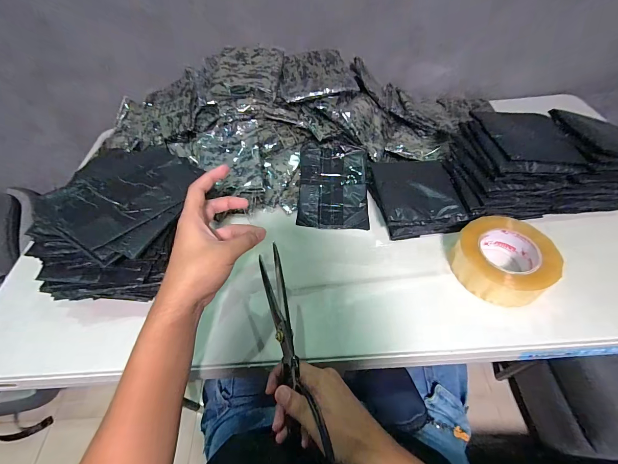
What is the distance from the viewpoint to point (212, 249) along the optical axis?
0.306 metres

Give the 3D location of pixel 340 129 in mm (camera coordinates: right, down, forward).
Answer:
(62, -200, 566)

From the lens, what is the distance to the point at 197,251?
302 millimetres

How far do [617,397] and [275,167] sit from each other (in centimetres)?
93.2

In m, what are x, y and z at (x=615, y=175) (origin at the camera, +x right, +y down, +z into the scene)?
(0.477, -0.089, 0.455)

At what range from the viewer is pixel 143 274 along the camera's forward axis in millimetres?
402

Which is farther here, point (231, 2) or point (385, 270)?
point (231, 2)

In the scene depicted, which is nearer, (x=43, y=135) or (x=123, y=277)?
(x=123, y=277)

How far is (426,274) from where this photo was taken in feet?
1.522

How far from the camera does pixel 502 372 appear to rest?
3.250 feet

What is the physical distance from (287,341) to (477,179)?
1.279ft

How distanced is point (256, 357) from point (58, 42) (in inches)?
32.21

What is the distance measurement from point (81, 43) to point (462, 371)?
3.483 feet

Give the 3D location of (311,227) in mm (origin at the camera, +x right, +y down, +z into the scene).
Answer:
(4, -8, 525)

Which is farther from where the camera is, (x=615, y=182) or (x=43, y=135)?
(x=43, y=135)

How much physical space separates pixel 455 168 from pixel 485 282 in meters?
0.217

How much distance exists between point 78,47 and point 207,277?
0.719 metres

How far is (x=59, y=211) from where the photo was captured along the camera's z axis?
0.402 meters

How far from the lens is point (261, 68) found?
1.840ft

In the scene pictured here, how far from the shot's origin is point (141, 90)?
688mm

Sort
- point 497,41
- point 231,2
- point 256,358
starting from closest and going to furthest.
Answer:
1. point 256,358
2. point 231,2
3. point 497,41

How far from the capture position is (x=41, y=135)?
2.605 feet

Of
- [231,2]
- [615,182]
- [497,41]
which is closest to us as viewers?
[615,182]
